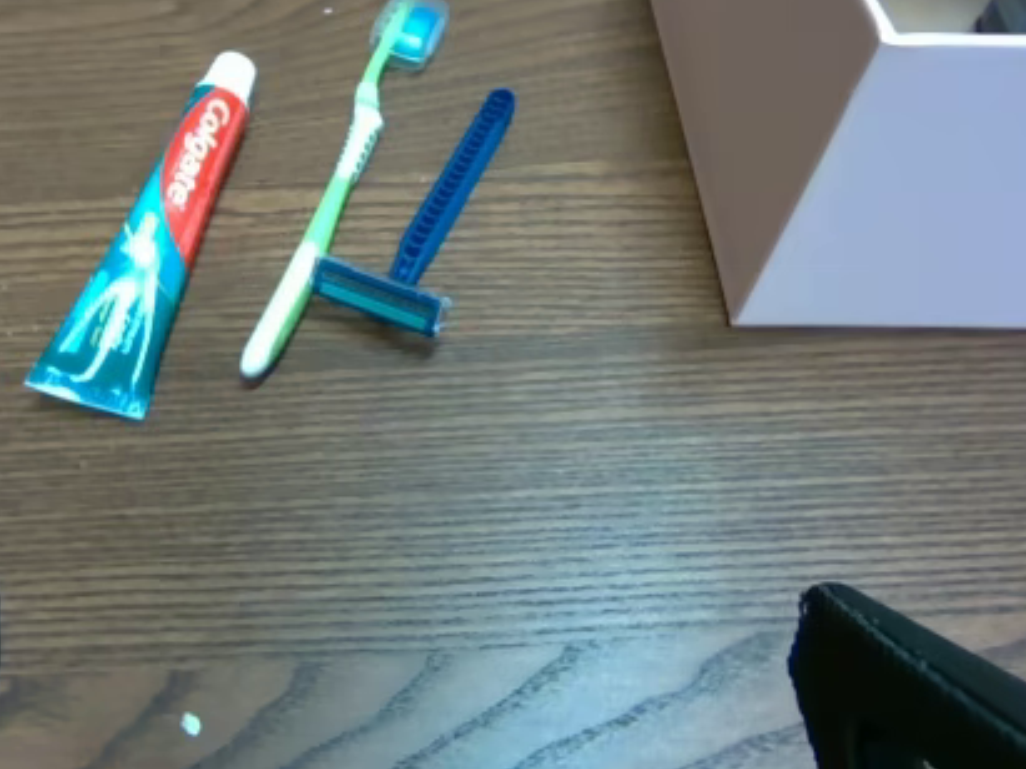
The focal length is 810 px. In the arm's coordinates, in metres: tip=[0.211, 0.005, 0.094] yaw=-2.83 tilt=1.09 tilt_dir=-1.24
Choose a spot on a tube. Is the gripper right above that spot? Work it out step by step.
Tube: at (158, 235)
Where the gripper would land: (407, 756)
Gap right in the picture ~ -0.079 m
Gap up in the picture ~ 0.143 m
Picture right, in the arm's axes = (cos(yaw), sin(yaw)) = (cos(-2.83), sin(-2.83)) = (-0.952, -0.307)
Picture up, in the arm's axes = (-sin(yaw), cos(yaw)) = (0.307, -0.952)
Move = gap right * picture right + gap up * picture up = -0.079 * (-0.952, -0.307) + 0.143 * (0.307, -0.952) = (0.119, -0.112) m
Goal = tip + move = (0.211, 0.005) + (0.119, -0.112) = (0.330, -0.107) m
Distance to move = sqrt(0.119**2 + (-0.112)**2) = 0.163 m
Lined up (within 0.02 m)? 0.163 >= 0.02, so no
